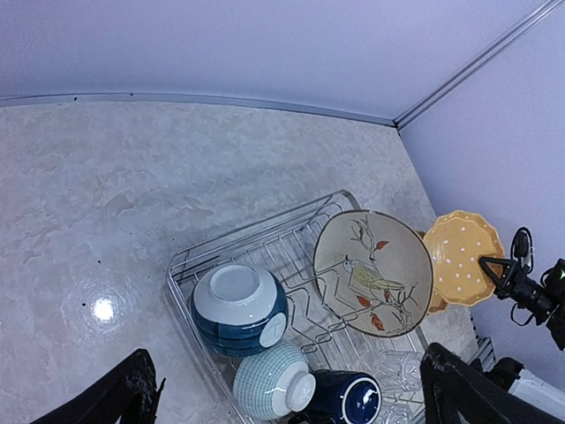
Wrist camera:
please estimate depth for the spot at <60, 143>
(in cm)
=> About 37.7 cm.
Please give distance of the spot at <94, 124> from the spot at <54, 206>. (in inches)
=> It's about 5.9 in.
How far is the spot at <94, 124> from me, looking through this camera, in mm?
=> The spot at <94, 124> sits about 418 mm away.
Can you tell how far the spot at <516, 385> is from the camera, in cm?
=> 46.7 cm, roughly.
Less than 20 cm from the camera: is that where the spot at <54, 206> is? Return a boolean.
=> false
